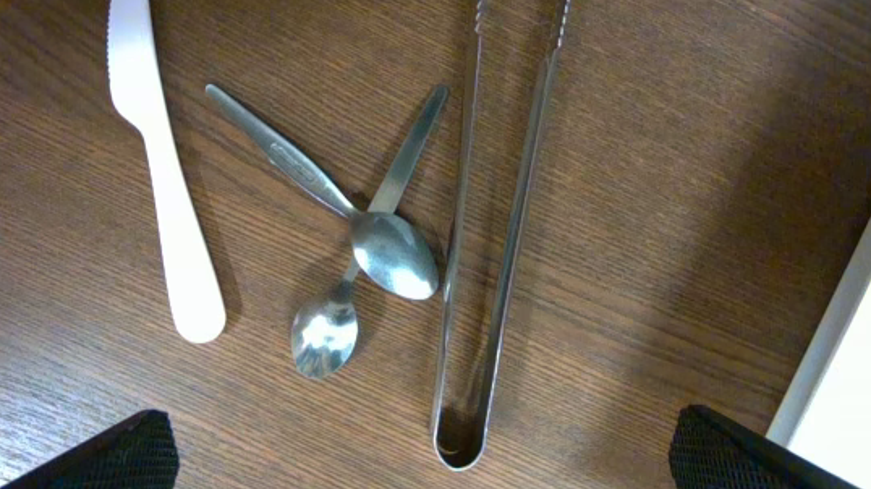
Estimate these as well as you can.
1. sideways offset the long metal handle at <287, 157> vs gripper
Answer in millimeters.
left 60
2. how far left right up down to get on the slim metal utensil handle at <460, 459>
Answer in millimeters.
right 15, down 110
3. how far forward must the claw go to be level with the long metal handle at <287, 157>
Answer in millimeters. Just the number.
153
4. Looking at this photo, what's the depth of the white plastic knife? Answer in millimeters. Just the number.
226
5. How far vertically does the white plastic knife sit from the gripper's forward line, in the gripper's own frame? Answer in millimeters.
up 35
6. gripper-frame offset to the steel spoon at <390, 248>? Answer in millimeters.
left 14, down 24, forward 127
